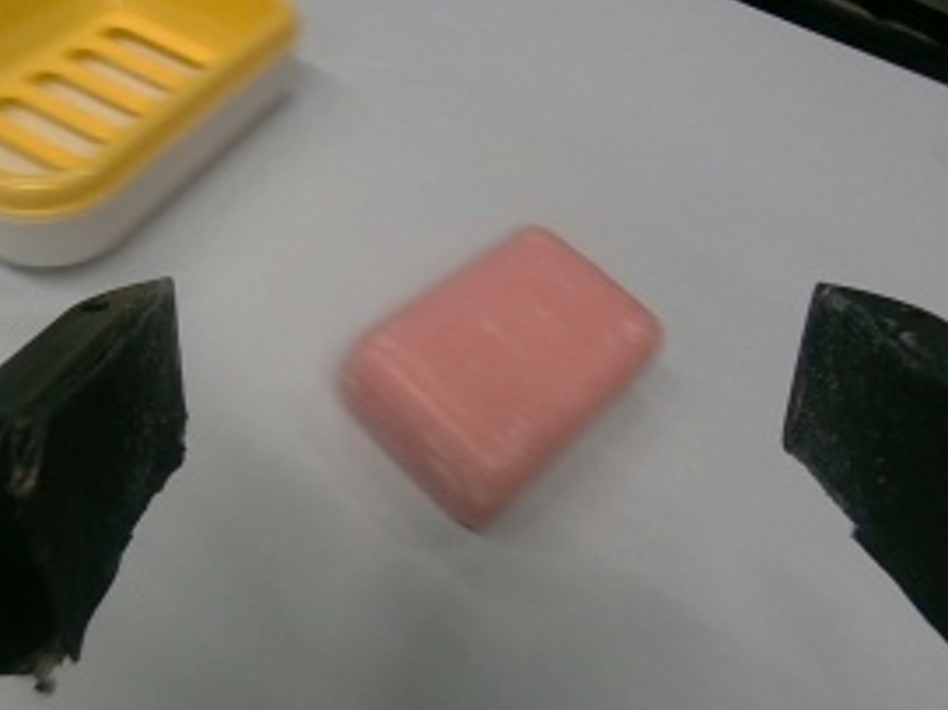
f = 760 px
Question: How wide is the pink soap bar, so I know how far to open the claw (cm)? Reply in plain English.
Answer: 5.1 cm

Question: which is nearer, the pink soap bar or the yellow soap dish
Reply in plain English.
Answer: The pink soap bar.

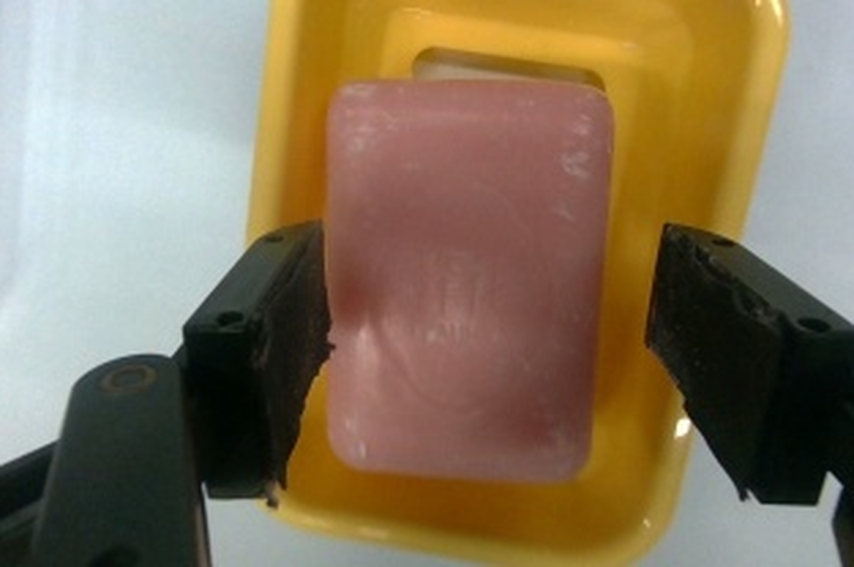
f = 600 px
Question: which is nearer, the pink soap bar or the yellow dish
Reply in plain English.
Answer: The pink soap bar.

